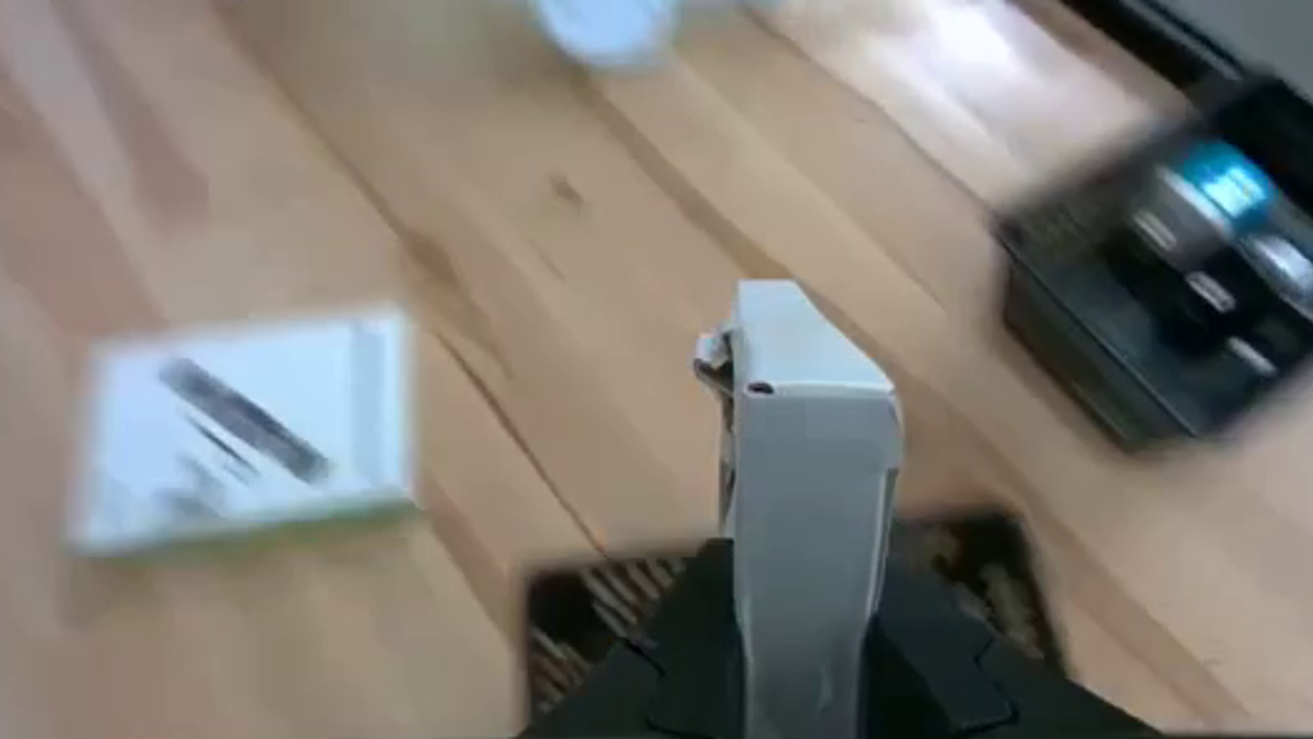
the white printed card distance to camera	300 mm
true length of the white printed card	118 mm
